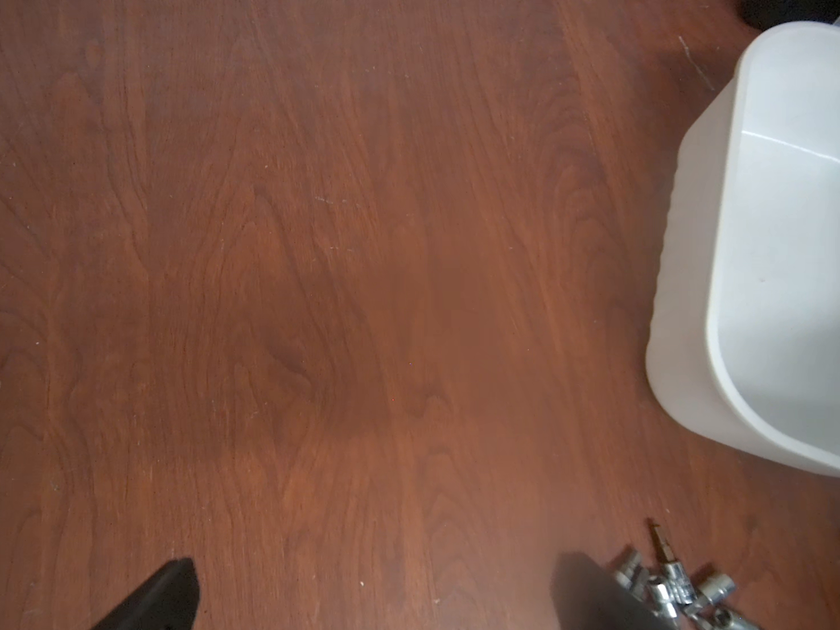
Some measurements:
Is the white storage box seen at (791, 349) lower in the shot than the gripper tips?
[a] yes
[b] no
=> b
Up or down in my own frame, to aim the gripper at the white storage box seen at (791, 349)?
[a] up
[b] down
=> b
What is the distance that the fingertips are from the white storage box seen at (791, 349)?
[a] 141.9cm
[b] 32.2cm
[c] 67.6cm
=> b
